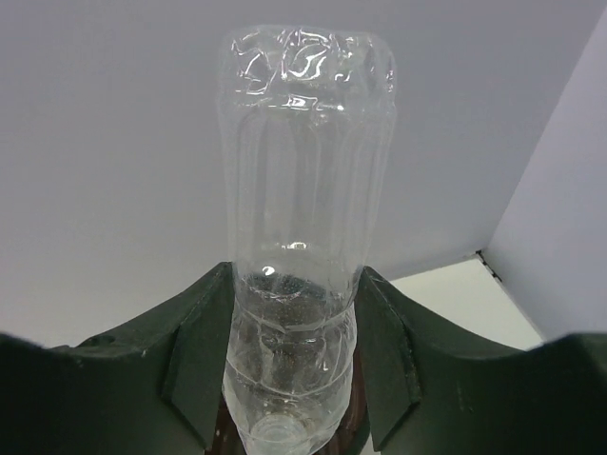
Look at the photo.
Q: How much distance lies between the point at (367, 42) and the point at (460, 291), point to point (m)? No need to be exact. Reply in plain English.
A: Close to 0.45 meters.
Q: How much distance lies between the point at (533, 339) and the point at (189, 141), point to point (m)? No need to be exact. Reply in plain English.
A: Close to 0.58 meters.
Q: How much distance lies between the point at (83, 136) and the point at (383, 363), point to point (m)? No need to be exact. Reply in plain English.
A: Close to 0.37 meters.
Q: Which one is farther, camera-wise: the point at (367, 42) or the point at (383, 363)? Reply in plain English.
A: The farther one is the point at (367, 42).
Q: If you measured from the camera, would the point at (83, 136) or the point at (533, 339) be closer? Reply in plain English.
A: I'd say the point at (83, 136).
